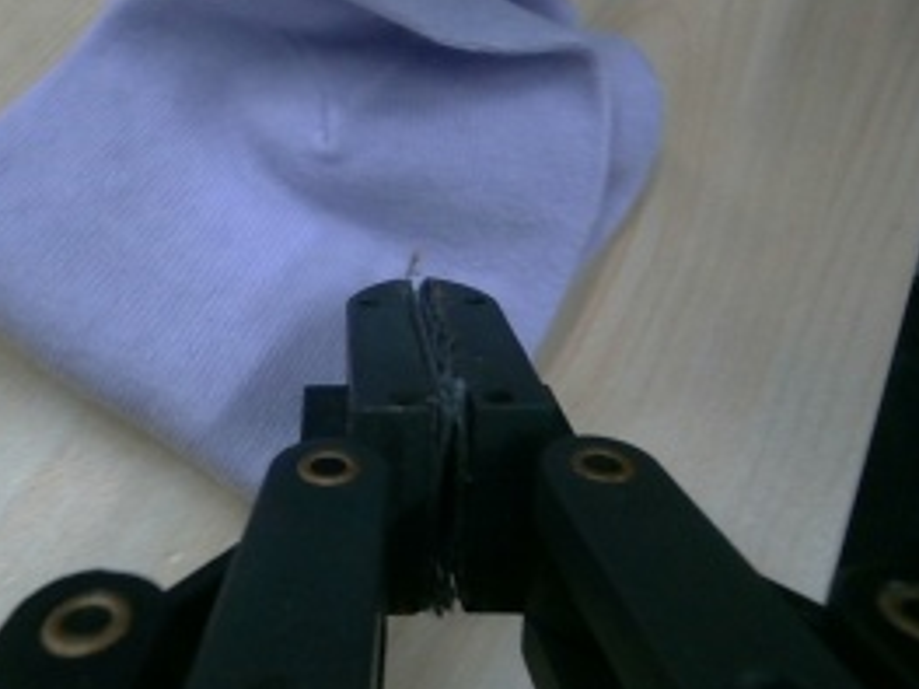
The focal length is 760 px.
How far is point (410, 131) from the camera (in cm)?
12.8
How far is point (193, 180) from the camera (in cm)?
11.2
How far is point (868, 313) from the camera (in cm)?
14.0
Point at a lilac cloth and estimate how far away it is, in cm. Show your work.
Location: (309, 127)
Edge pixels: (92, 29), (540, 333)
Apparent size = sqrt((540 - 92)**2 + (333 - 29)**2) = 541 px
True size ~ 8.1 cm
Depth = focal length * true size / apparent size = 760 * 8.1 / 541 = 11.4 cm
